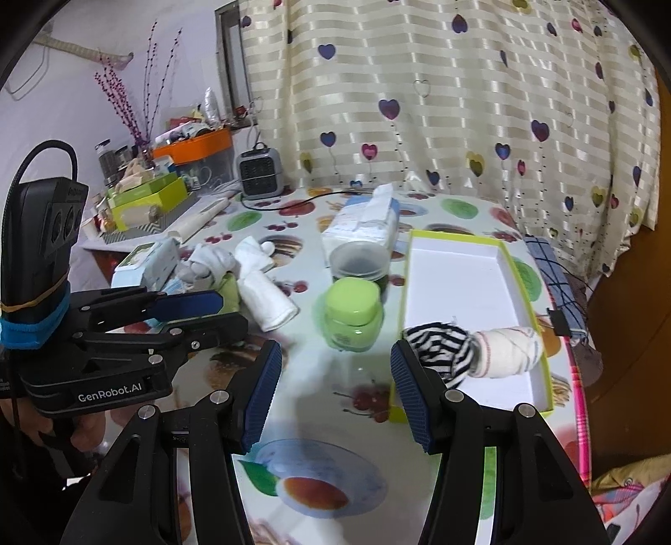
[request] Is point [266, 293] more in the foreground than the striped sock at [440, 346]? (yes/no)
[reply] No
[request] From the camera's point of view, is the yellow-edged box at [457, 277] or the cream roll at [510, 350] farther away? Answer in a sentence.
[reply] Of the pair the cream roll at [510, 350] and the yellow-edged box at [457, 277], the one farther out is the yellow-edged box.
[request] Could you estimate how far point [532, 216] is from the camera? Roughly is fine. Answer in a sentence.
[reply] From the lens, point [532, 216] is about 25 inches away.
[request] how far away is the counter at [319, 403] from the yellow-edged box at [457, 277]
Roughly is fine. Answer in a sentence.
[reply] The 3D distance between the yellow-edged box at [457, 277] and the counter at [319, 403] comes to 10 inches.
[request] camera to point [548, 226] distance pls
Roughly is fine. Answer in a sentence.
[reply] Measured from the camera, point [548, 226] is 24 inches away.
